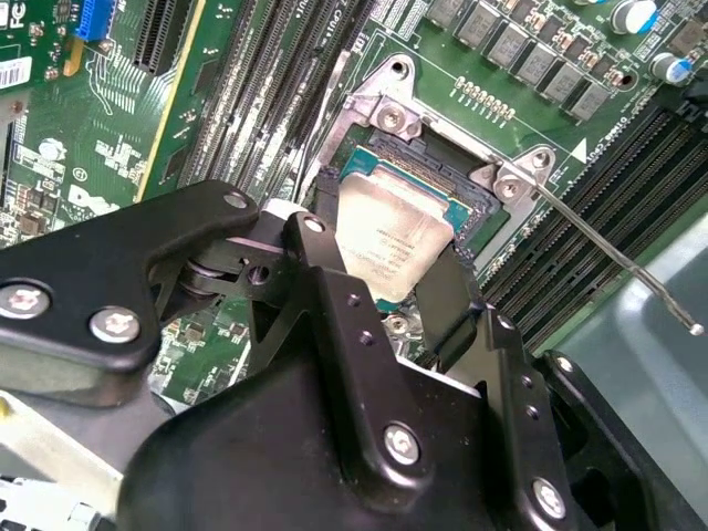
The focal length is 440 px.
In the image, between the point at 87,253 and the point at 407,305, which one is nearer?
the point at 87,253

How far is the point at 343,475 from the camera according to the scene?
0.061 meters

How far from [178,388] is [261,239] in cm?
14.9

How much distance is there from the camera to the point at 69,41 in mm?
123

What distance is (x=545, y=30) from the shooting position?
0.125 meters

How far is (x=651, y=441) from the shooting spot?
0.138m

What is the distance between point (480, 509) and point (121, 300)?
0.063 meters

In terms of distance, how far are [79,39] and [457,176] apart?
12.2 centimetres

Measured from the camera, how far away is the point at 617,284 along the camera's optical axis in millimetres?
169

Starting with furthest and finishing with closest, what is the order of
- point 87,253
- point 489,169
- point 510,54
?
point 489,169
point 510,54
point 87,253

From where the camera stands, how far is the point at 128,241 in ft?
0.251

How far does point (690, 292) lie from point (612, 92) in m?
0.076

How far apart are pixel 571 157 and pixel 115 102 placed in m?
0.153

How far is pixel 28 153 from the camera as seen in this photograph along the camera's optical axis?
0.511 feet

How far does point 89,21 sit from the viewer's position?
4.83 inches

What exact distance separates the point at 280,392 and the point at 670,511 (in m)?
0.077

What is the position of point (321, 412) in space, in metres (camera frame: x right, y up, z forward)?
(-0.005, -0.023, 0.068)

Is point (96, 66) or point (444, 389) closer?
point (444, 389)

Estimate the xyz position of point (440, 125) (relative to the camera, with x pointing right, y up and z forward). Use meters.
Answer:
(0.027, 0.043, 0.136)

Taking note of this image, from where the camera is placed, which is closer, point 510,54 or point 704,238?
point 510,54

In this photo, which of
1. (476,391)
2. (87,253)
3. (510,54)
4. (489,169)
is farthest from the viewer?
(489,169)

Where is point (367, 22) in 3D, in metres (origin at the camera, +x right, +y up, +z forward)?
(0.005, 0.070, 0.128)

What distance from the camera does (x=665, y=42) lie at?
0.126 m
